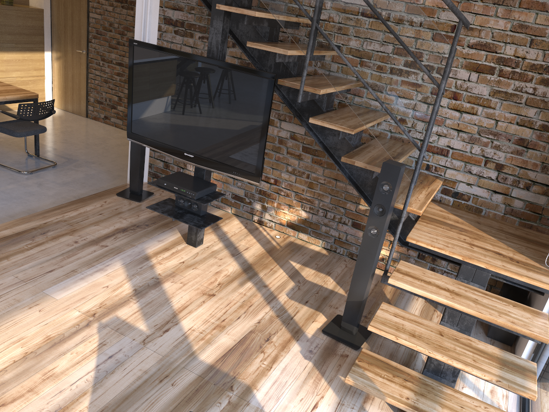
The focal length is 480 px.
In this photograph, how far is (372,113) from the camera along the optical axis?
2.81 meters

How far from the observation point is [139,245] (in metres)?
3.81

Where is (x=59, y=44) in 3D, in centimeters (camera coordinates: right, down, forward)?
(-333, -249, 745)

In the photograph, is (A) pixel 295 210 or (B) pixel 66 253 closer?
(B) pixel 66 253

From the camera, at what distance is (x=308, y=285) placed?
3672 mm

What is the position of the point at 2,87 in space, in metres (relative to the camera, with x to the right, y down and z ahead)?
(-3.09, -1.35, 5.47)

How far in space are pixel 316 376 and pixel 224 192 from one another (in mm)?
2302

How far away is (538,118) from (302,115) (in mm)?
1619

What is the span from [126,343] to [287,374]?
0.94 metres

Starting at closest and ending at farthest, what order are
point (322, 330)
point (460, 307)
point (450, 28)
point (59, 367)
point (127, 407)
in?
point (127, 407) < point (59, 367) < point (460, 307) < point (322, 330) < point (450, 28)

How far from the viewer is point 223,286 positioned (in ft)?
11.4

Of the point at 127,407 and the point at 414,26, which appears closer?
the point at 127,407

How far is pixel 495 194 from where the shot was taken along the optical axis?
353cm

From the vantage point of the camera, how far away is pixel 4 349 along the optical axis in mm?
2553

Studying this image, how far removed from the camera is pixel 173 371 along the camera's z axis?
8.56 ft

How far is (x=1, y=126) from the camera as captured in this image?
16.9ft

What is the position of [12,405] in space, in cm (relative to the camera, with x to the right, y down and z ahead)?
(-123, 94, 223)

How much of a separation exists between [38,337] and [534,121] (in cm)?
343

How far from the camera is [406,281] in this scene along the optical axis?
2.83 meters

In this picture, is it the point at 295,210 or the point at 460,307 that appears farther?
the point at 295,210

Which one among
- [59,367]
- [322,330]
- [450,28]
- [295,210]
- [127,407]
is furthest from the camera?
[295,210]

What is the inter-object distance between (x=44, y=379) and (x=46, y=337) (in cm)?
33

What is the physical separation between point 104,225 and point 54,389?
6.05ft
